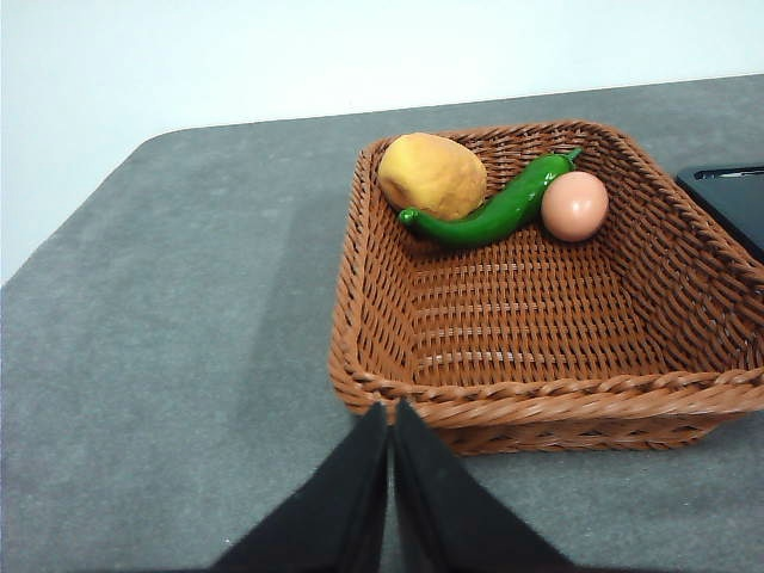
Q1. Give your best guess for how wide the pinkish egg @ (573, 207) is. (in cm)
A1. 4.3

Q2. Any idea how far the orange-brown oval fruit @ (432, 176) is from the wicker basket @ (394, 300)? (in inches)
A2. 3.6

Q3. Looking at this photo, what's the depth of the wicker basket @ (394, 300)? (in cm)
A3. 30.5

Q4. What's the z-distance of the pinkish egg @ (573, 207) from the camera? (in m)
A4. 0.353

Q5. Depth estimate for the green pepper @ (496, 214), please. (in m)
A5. 0.370

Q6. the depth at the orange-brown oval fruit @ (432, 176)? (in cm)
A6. 34.5

